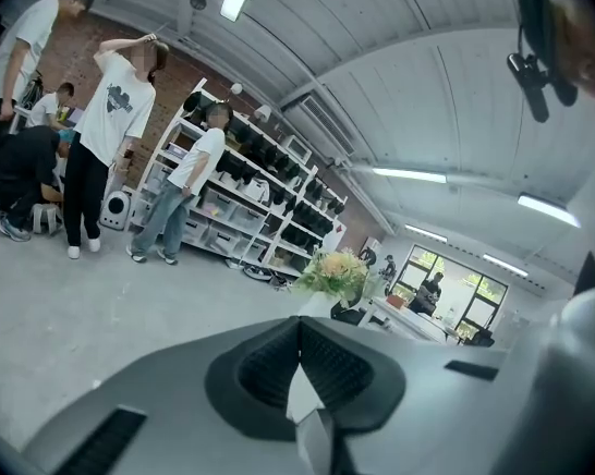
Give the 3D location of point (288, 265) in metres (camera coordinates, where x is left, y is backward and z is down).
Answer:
(0.195, -3.433, 0.590)

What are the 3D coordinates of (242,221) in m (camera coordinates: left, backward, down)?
(0.765, -2.204, -0.219)

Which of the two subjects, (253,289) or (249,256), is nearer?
(253,289)

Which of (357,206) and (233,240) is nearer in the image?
(233,240)

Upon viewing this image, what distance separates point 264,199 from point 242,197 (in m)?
0.308

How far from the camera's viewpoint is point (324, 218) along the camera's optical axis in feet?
9.916

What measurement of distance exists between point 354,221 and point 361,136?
8.484 ft

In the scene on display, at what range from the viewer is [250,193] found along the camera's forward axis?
207.7cm

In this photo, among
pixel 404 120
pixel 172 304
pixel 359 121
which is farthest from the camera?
pixel 359 121

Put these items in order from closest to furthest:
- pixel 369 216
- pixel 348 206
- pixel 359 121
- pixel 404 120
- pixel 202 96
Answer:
1. pixel 202 96
2. pixel 404 120
3. pixel 359 121
4. pixel 348 206
5. pixel 369 216

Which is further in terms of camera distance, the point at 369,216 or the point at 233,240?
the point at 369,216

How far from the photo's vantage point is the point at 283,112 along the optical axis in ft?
7.862

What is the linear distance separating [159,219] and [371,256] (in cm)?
208.3

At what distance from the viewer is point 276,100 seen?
7.592 feet

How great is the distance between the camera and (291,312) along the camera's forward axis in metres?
2.016

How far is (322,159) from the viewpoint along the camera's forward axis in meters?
3.266

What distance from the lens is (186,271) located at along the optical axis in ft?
5.135

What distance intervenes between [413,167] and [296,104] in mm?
2240

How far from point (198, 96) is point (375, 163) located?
2978 mm

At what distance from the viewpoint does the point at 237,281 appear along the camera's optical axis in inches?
79.58

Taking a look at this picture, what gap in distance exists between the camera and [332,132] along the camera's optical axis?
2.399 m

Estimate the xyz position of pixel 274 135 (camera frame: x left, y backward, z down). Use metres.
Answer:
(0.348, -2.214, -1.537)

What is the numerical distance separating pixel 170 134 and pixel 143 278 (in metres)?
1.791
